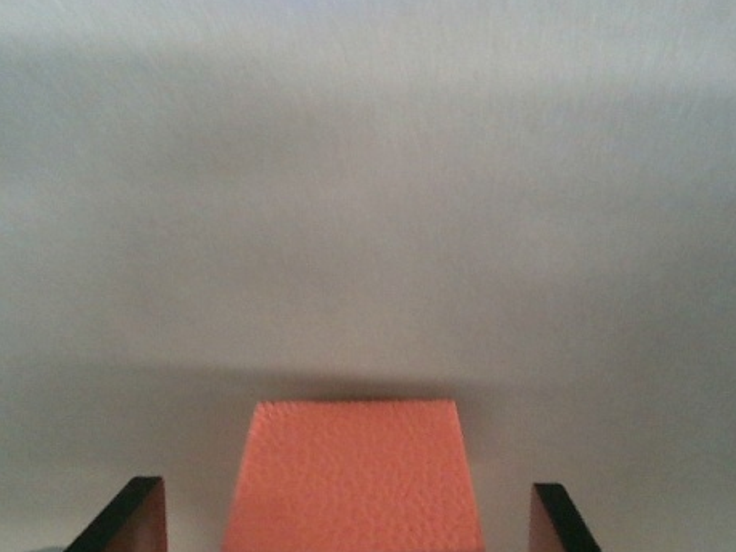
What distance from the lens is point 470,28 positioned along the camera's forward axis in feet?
0.488

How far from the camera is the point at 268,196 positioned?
165 mm

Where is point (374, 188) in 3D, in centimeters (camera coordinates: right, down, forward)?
(0.2, -2.3, 16.4)

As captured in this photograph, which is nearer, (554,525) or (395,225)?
(554,525)

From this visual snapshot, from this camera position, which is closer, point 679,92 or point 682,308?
point 679,92

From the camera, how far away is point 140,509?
0.448ft

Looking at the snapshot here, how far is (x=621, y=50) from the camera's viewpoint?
0.150 meters

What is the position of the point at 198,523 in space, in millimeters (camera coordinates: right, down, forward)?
(-56, 82, 205)

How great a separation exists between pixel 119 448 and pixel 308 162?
0.108 metres

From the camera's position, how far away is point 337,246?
0.557ft

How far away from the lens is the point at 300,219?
6.57 inches

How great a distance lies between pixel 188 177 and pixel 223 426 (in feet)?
0.252

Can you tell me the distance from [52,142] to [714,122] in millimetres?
170

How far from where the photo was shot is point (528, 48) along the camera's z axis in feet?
0.493

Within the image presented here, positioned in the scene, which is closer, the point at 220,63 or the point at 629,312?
the point at 220,63

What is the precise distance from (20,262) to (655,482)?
0.667ft

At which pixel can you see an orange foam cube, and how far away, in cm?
[350,507], 14.7 cm

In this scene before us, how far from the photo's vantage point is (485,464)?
19.6cm
